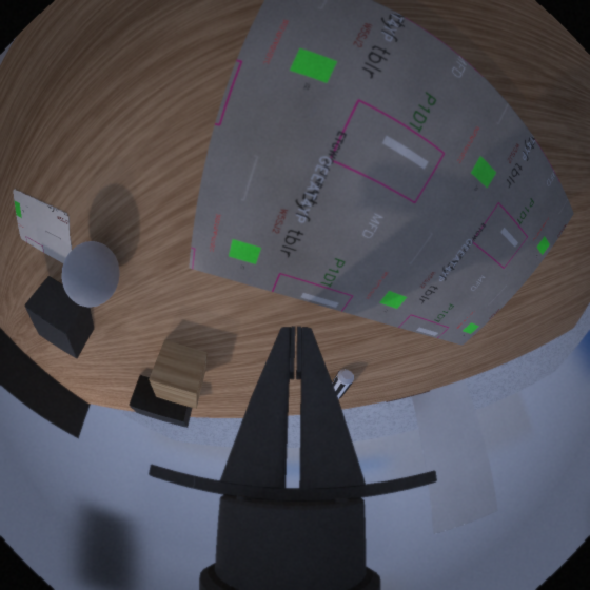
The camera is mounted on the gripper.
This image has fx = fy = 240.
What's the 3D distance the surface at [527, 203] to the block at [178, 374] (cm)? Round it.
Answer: 27 centimeters
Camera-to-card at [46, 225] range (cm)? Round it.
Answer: 11 centimeters
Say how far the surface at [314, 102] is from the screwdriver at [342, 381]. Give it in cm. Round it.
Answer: 21 centimeters
